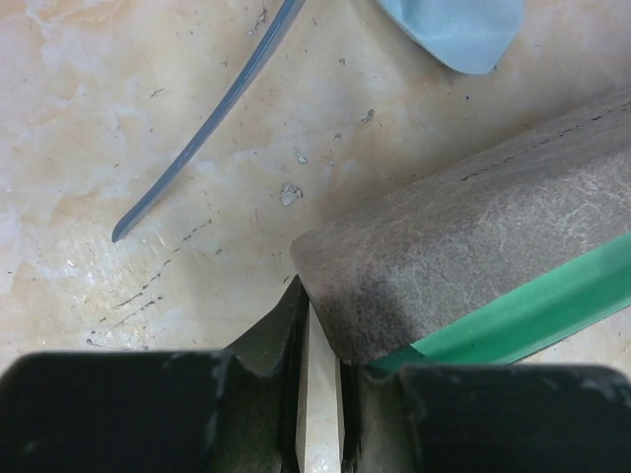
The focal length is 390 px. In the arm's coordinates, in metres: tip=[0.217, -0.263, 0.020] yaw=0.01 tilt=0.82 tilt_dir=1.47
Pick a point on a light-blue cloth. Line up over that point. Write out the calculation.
Light-blue cloth: pixel (467, 34)
Spot straight below the gripper: (321, 283)
Error right in the image ≈ 0.054 m
Error up in the image ≈ 0.095 m
Image right, in the arm's axes = (cos(yaw), sin(yaw)) = (cos(0.01), sin(0.01)) = (1.000, 0.010)
Image up, in the arm's axes = (-sin(yaw), cos(yaw)) = (-0.010, 1.000)
Move = error right * image right + error up * image up = 0.054 * (1.000, 0.010) + 0.095 * (-0.010, 1.000) = (0.053, 0.096) m
Target = tip + move = (0.217, -0.263) + (0.053, 0.096) = (0.270, -0.167) m
Distance to move = sqrt(0.053^2 + 0.096^2) = 0.110 m
Lined up before moving (within 0.02 m)? 0.110 >= 0.02, so no
